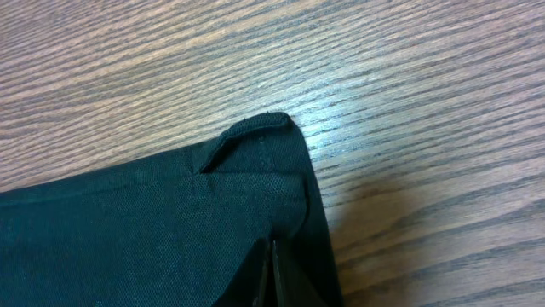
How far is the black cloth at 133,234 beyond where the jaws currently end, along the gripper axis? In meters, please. 0.024
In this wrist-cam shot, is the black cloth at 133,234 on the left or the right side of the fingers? left
